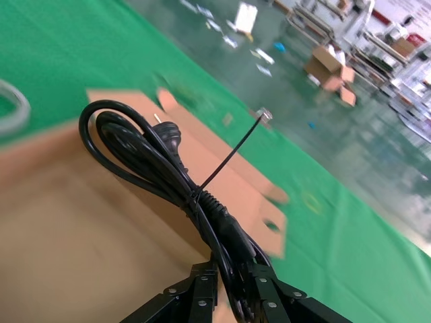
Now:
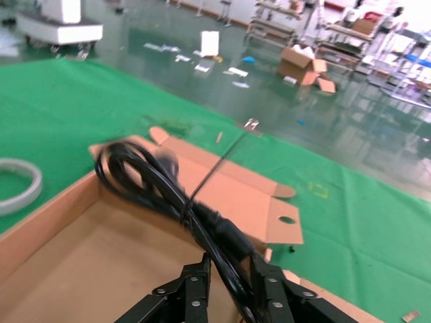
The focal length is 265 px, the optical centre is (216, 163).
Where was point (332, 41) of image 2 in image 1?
[368, 53]
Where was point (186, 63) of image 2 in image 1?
[217, 32]
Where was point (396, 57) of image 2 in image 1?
[424, 88]
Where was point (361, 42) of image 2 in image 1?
[396, 62]
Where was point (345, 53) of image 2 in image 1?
[376, 69]
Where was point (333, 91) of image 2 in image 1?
[352, 103]
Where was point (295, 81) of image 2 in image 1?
[318, 82]
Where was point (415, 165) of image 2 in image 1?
[405, 198]
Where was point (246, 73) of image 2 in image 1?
[273, 60]
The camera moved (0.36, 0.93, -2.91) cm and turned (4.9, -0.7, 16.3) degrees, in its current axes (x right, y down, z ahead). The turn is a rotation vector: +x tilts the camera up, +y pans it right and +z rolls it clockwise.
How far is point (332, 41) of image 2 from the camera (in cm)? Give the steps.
Match in image 1: (368, 53)
Lens distortion: small
Corrected for the turn = (368, 53) rotated by (-4.9, 0.7, -16.3) degrees = (334, 41)
Shift in x = 334 - 332 = 2 px, too small to triangulate
Depth ~ 615.1 cm
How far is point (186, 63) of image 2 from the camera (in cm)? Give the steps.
Match in image 1: (217, 32)
Lens distortion: small
Corrected for the turn = (217, 32) rotated by (-4.9, 0.7, -16.3) degrees = (188, 63)
Shift in x = 188 - 186 = 2 px, too small to triangulate
Depth ~ 368.9 cm
